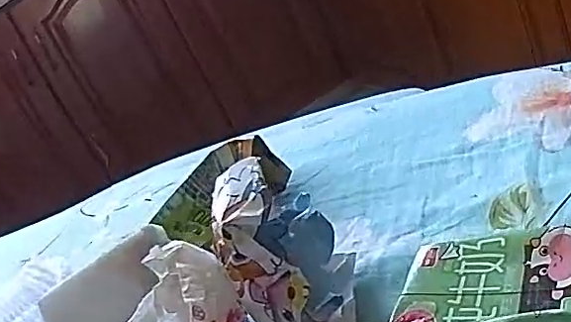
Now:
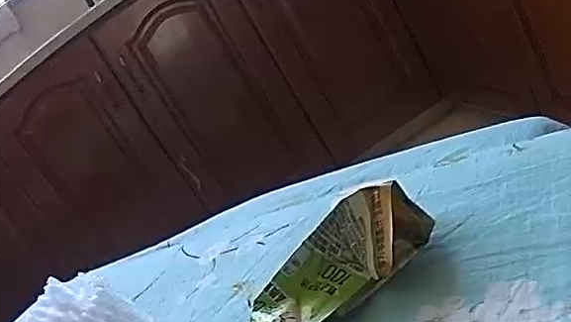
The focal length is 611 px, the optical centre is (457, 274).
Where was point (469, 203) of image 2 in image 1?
[326, 156]
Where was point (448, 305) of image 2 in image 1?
hidden
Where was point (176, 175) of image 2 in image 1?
[86, 152]
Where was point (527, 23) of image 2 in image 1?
[427, 5]
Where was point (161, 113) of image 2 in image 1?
[73, 90]
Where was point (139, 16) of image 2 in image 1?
out of view
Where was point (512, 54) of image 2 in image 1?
[412, 35]
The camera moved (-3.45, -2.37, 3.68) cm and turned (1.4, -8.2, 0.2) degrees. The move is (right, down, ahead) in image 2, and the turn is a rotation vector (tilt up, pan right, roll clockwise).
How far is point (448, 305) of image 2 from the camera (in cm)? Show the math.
Match in image 1: hidden, so can't triangulate
Estimated depth ≈ 28.0 cm
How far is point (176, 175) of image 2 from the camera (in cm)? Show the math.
Match in image 1: (86, 152)
Lens distortion: too large to triangulate
Estimated depth ≈ 140.2 cm
